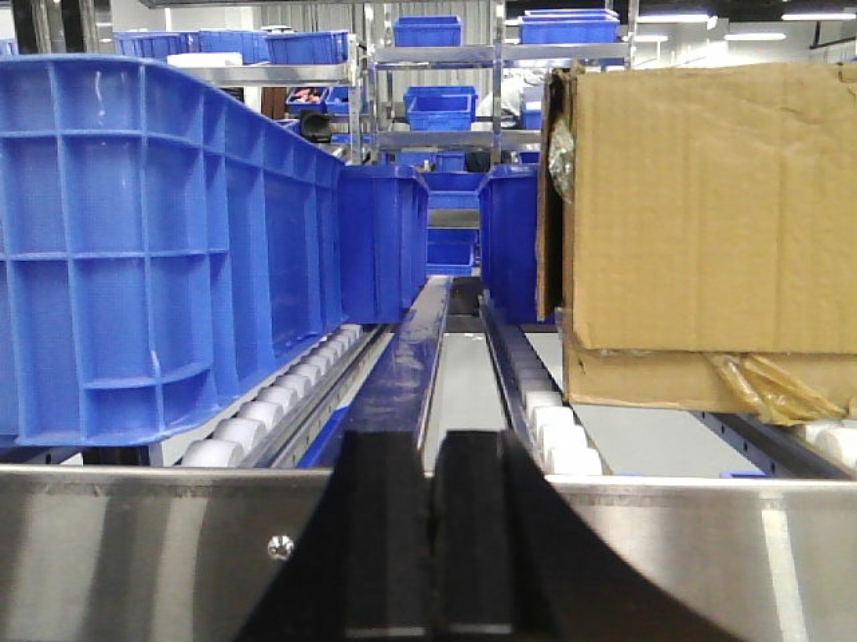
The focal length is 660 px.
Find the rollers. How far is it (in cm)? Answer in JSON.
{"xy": [549, 428], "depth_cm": 35.0}
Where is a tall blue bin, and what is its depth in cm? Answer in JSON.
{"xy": [161, 254], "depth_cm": 28.1}
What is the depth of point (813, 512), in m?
0.228
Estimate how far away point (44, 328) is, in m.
0.277
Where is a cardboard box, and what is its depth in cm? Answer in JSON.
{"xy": [696, 214], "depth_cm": 35.6}
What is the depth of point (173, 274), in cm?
29.2
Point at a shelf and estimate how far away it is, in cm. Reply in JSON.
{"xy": [147, 549], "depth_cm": 23.9}
